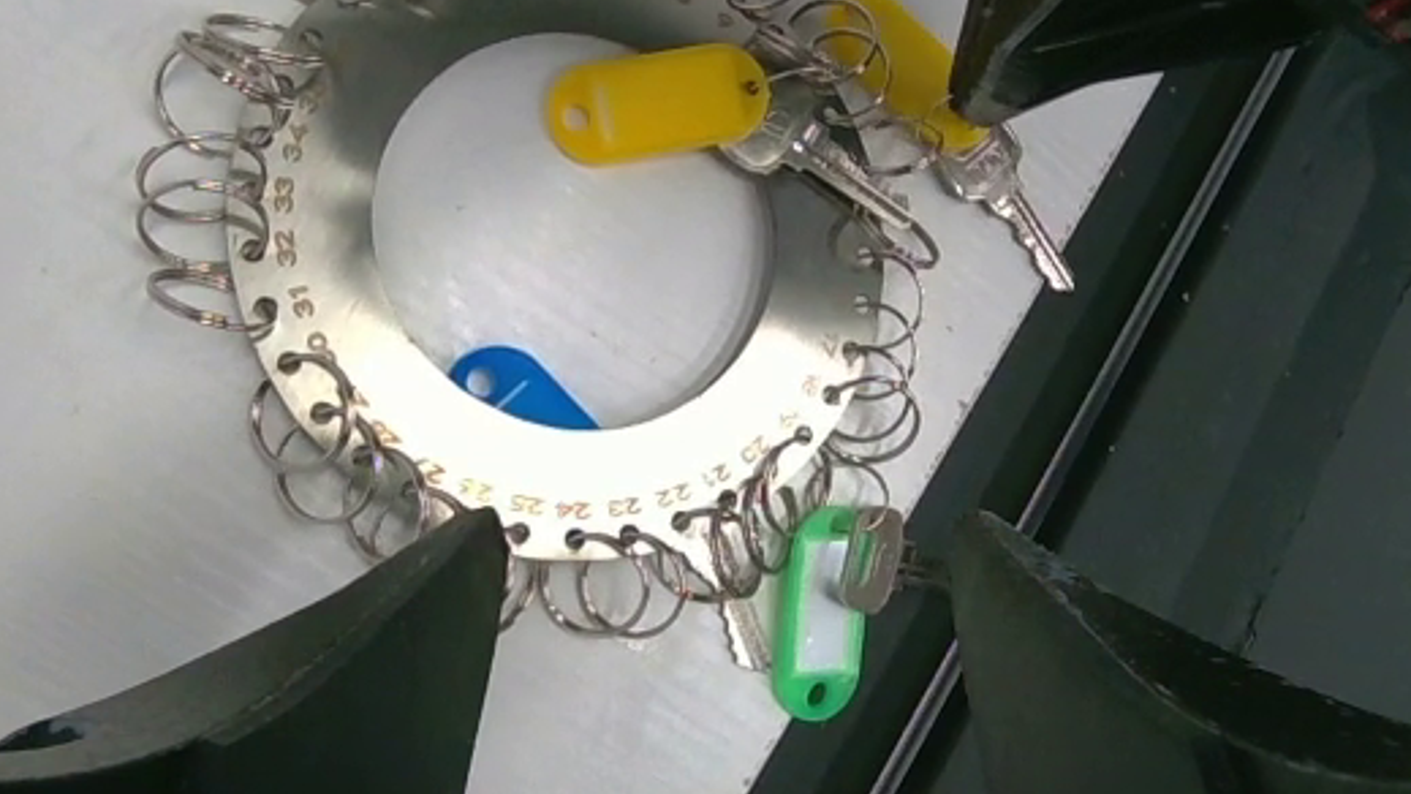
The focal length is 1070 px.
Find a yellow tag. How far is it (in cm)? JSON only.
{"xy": [689, 99], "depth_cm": 23.1}
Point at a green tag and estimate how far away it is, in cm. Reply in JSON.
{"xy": [816, 662], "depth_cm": 24.0}
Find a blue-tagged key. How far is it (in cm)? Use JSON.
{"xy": [501, 376], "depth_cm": 22.0}
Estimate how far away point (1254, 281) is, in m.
0.291
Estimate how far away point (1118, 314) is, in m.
0.282
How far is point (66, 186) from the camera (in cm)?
19.7
